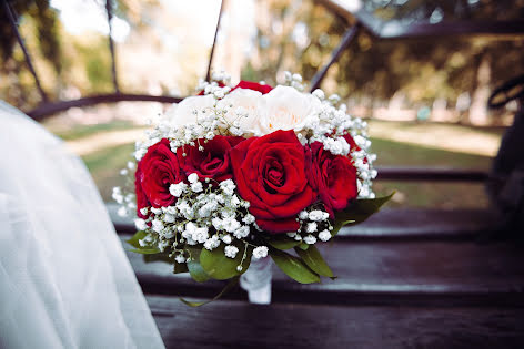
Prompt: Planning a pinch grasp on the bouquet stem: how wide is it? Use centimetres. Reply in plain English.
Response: Best guess: 3.5 centimetres.

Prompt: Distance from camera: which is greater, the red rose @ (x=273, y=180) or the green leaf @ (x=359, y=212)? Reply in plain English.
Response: The green leaf is more distant.

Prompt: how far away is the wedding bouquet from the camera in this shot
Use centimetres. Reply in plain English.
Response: The wedding bouquet sits about 28.1 centimetres away.

